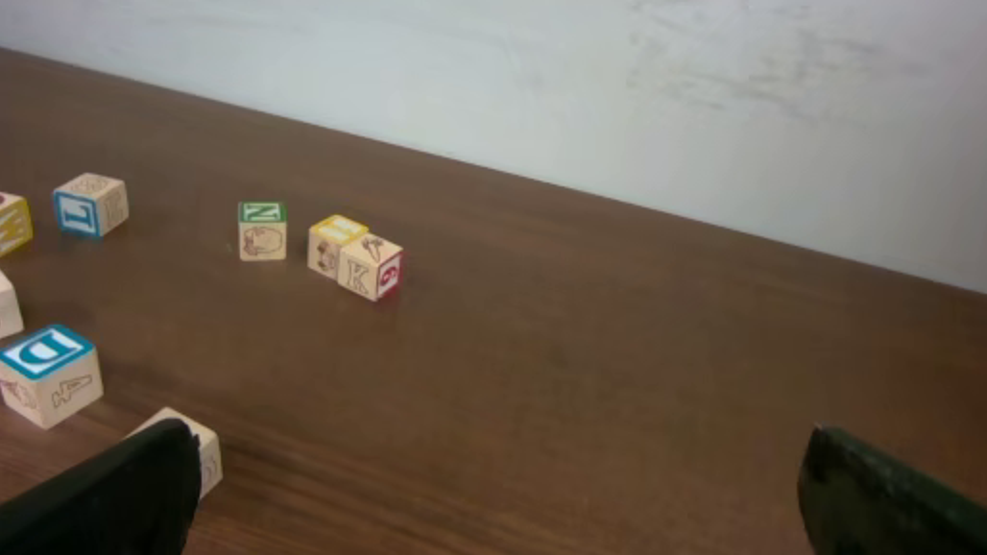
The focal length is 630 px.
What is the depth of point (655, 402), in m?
0.376
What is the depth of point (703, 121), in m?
0.581
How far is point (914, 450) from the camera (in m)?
0.381
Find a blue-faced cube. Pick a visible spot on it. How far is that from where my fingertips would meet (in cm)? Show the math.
Where the fingertips would meet: at (496, 455), depth ~ 9.5 cm
Blue-faced cube: at (48, 373), depth ~ 27.4 cm
Forward = object depth - fingertip depth = 27.4 - 9.5 = 17.9 cm
Right of the fingertips ~ -19.9 cm
Down from the fingertips ~ 3.1 cm
Distance = sqrt(forward**2 + right**2 + down**2) = sqrt(17.9**2 + (-19.9)**2 + 3.1**2) = 26.9 cm
